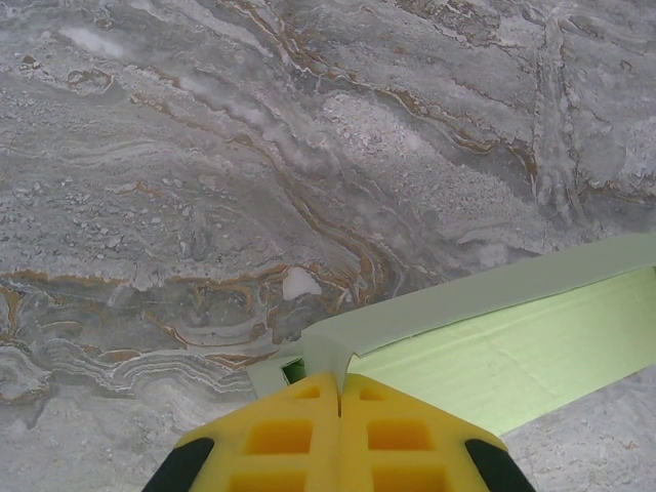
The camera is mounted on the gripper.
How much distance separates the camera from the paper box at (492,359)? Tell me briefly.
12.8 centimetres or so.
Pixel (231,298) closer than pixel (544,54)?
yes
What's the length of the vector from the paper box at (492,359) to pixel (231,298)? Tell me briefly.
13.3 centimetres or so.
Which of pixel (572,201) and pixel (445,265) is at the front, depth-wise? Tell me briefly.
That would be pixel (445,265).
